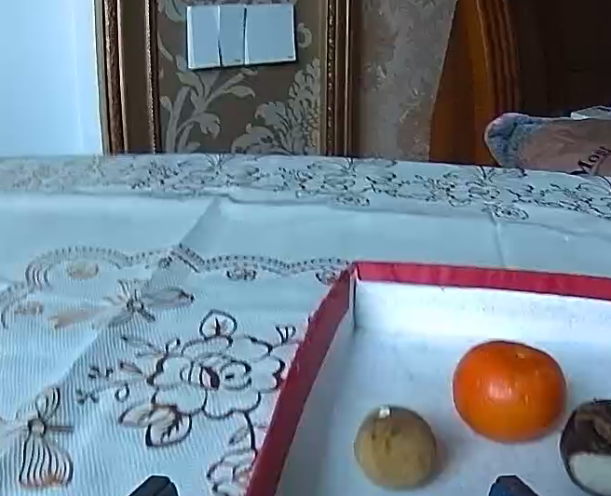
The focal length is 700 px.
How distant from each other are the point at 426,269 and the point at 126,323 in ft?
0.49

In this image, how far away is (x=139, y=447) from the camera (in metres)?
0.25

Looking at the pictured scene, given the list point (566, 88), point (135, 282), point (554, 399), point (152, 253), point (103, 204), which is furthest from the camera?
point (566, 88)

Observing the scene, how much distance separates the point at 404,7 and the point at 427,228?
2.767 feet

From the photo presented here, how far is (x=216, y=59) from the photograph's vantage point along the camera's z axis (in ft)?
3.16

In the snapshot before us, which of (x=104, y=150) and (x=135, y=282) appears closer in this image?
(x=135, y=282)

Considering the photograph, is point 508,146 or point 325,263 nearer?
point 325,263

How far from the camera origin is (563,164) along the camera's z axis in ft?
3.44

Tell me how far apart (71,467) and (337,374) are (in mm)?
115

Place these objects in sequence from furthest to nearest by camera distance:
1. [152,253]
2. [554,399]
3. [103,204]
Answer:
[103,204], [152,253], [554,399]

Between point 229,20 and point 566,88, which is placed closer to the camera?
point 229,20

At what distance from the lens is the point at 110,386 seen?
29.0cm

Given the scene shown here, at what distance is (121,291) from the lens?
0.39 metres

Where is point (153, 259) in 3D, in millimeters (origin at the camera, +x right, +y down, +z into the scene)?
(-95, 6, 427)

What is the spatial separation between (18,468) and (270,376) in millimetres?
118

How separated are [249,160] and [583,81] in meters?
0.98

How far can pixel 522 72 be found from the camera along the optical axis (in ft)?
4.01

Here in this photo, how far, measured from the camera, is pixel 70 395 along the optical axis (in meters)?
0.28

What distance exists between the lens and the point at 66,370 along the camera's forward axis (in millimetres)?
306

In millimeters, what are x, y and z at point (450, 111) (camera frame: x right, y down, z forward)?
(263, -254, 1248)

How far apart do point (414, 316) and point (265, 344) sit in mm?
72

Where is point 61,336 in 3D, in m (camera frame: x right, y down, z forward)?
(-0.124, 0.043, 0.336)

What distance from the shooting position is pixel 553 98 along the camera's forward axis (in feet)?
4.24
